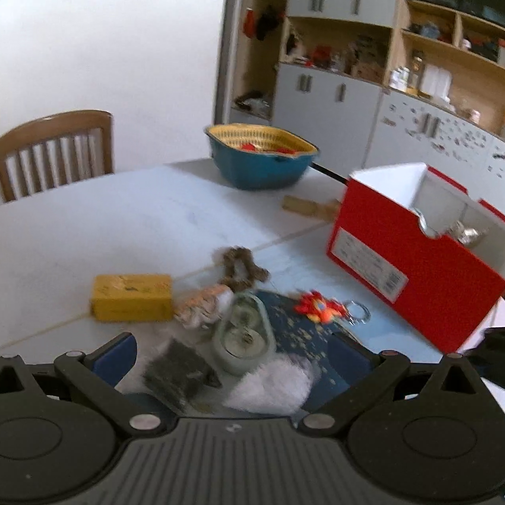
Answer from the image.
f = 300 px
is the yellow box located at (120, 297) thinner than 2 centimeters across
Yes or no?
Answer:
No
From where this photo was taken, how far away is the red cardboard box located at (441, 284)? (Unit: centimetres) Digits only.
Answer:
23.9
